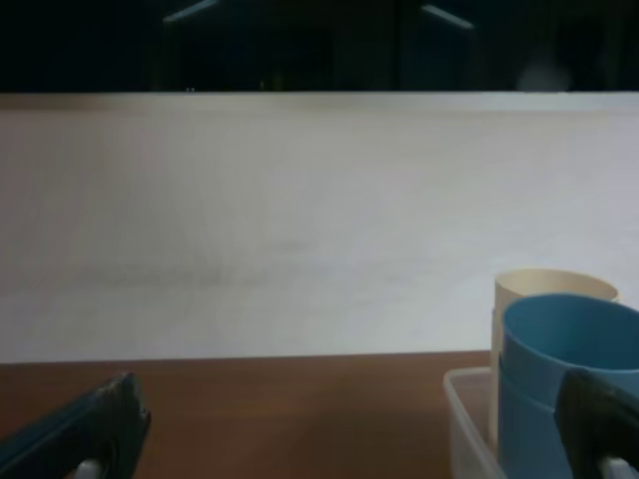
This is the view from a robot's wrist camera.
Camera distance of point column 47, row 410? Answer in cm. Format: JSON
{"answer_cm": 55.5}
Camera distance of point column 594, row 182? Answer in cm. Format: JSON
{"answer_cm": 60.6}
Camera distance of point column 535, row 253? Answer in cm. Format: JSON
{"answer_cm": 63.1}
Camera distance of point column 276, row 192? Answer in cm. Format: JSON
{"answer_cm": 62.9}
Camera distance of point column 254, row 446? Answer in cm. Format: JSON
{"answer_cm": 46.6}
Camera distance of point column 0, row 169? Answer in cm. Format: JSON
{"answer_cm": 63.4}
